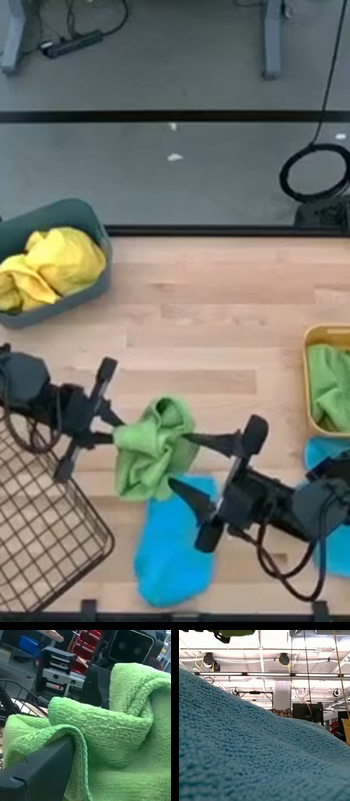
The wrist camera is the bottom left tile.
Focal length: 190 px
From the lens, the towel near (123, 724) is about 10.1 cm away.
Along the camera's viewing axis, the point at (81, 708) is 10.7 cm out.
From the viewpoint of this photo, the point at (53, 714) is 11.1 cm away.
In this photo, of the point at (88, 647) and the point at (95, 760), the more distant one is the point at (88, 647).
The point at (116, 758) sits 11.0 cm from the camera.
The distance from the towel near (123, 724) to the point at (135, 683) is 2.5 cm.
